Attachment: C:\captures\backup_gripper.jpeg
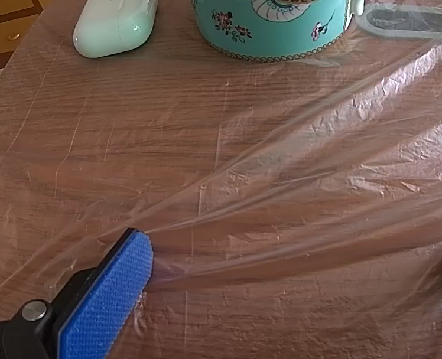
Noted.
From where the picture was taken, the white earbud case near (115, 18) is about 6.5 in away.
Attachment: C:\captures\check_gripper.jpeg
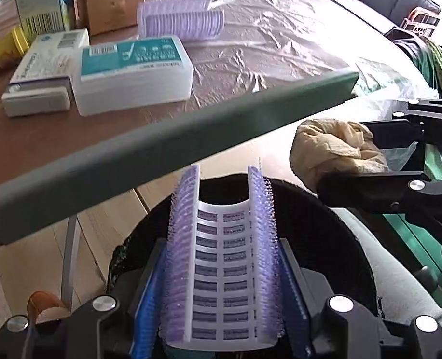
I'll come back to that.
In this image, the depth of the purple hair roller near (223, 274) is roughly 3.5 in.
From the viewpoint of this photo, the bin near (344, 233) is 10.4 in away.
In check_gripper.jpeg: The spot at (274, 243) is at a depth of 4.0 in.
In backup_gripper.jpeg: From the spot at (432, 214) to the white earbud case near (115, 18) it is 6.5 in.
